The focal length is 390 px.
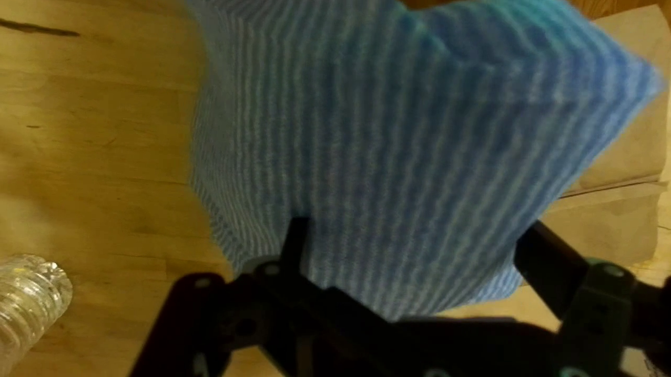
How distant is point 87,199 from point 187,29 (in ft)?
0.50

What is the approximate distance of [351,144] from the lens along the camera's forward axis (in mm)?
139

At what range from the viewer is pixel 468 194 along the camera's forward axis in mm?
139

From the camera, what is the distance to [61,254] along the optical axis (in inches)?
12.30

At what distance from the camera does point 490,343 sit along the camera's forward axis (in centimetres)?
8.8

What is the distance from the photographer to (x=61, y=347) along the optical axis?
35.4cm

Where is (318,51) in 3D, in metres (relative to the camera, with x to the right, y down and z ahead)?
(-0.005, -0.045, 0.127)

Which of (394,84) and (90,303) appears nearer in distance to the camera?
(394,84)

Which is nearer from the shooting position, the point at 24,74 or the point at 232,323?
the point at 232,323

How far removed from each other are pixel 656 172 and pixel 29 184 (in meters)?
0.47

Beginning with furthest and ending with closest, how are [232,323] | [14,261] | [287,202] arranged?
1. [14,261]
2. [287,202]
3. [232,323]

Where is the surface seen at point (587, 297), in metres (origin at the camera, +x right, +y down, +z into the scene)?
(0.062, 0.027, 0.095)

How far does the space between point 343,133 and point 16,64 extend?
0.24 m

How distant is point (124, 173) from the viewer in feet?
0.93

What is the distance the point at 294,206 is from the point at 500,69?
90 mm

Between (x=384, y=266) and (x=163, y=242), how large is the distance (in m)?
0.22

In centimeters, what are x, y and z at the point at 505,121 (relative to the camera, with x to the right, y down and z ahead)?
(5.3, -2.1, 12.1)

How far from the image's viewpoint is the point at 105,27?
0.24 meters

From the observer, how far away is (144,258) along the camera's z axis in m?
0.32

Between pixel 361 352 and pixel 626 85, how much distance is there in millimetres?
110

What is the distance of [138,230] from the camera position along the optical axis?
1.000 ft

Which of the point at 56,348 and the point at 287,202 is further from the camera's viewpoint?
the point at 56,348

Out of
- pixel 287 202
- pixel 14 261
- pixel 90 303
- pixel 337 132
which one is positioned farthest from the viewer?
pixel 90 303
